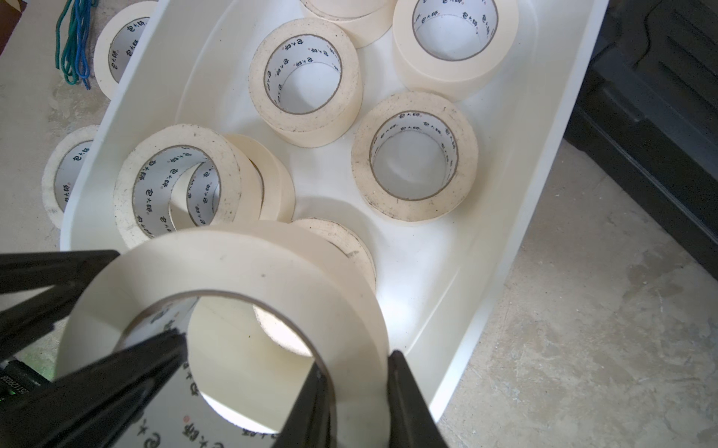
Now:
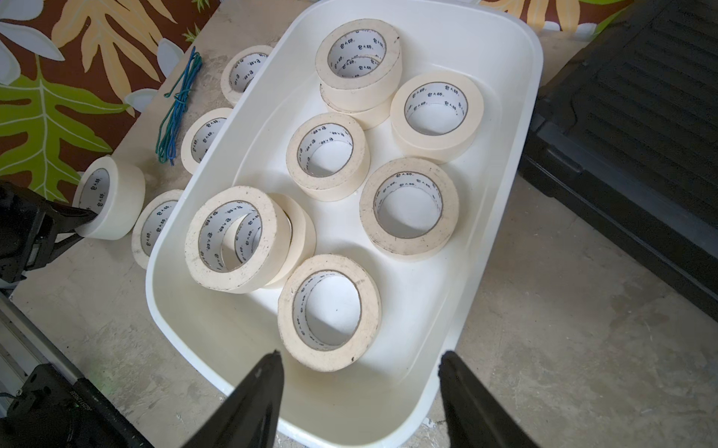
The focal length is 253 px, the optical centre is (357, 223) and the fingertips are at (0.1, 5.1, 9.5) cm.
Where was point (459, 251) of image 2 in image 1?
[474, 215]
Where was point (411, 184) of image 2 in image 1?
[416, 127]
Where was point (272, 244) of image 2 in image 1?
[236, 208]
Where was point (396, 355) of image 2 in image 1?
[393, 333]
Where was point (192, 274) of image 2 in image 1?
[129, 248]
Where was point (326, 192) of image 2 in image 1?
[306, 135]
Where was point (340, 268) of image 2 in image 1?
[328, 236]
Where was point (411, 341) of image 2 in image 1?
[411, 316]
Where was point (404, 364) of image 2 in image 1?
[402, 342]
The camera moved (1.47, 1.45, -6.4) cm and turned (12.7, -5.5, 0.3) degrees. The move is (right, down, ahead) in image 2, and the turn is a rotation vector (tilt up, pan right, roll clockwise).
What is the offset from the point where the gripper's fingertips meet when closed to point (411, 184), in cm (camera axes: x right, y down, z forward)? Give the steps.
Same point in image 1: (416, 127)
Lens distortion: small
Without the rotation = (416, 127) rotated by (-12.7, 5.5, -0.3) degrees = (438, 185)
Shift in x = 438 - 411 = 27 px
Pixels from centre = 438 - 357 = 81 px
Depth = (focal length * move right - pixels from centre * move ahead) / shift = (253 * 1.47 - 81 * (-6.4)) / 27 = (371.91 - (-518.4)) / 27 = 890.31 / 27 = 33.0 cm
Right of the camera ~ 7.2 cm
Down from the camera ~ -4.8 cm
Offset = (right, down, depth) - fingertips = (7.2, -4.8, 33.0) - (0.1, 5.1, 9.5) = (7.1, -9.9, 23.5) cm
Between the fingers? no
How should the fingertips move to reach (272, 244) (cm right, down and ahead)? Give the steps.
Same point in image 1: (236, 208)
Lens distortion: small, but non-square pixels can throw off triangulation
Estimated depth ~ 27.5 cm
Right of the camera ~ -9.3 cm
Down from the camera ~ 2.1 cm
Offset = (right, down, depth) - fingertips = (-9.3, 2.1, 27.5) - (0.1, 5.1, 9.5) = (-9.4, -3.0, 18.0) cm
Between the fingers? no
